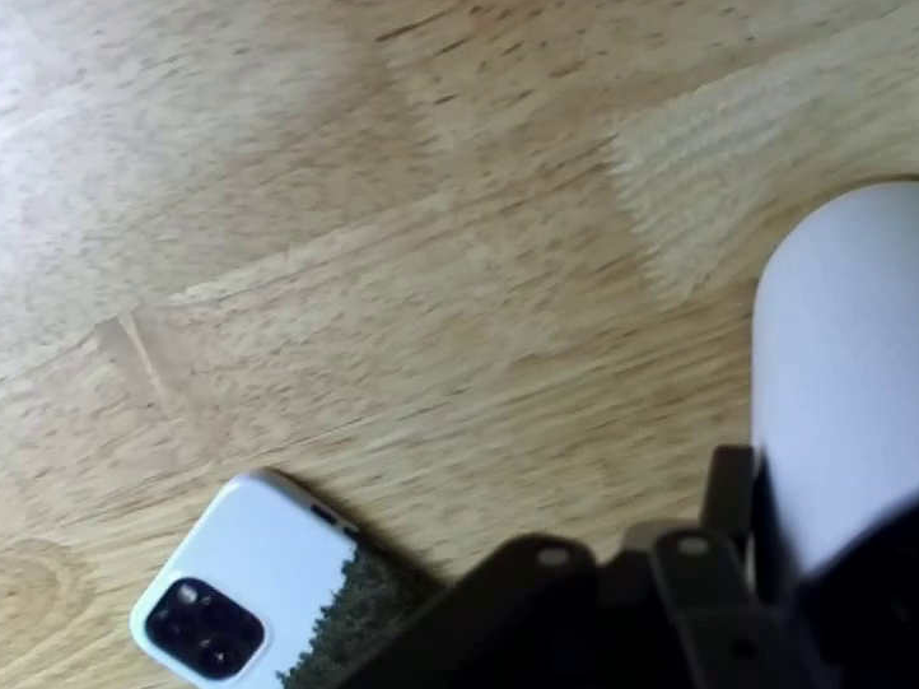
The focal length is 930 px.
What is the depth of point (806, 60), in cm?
22.8
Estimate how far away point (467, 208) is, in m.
0.245
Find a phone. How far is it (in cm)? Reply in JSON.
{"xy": [242, 590], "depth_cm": 27.6}
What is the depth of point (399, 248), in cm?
24.9
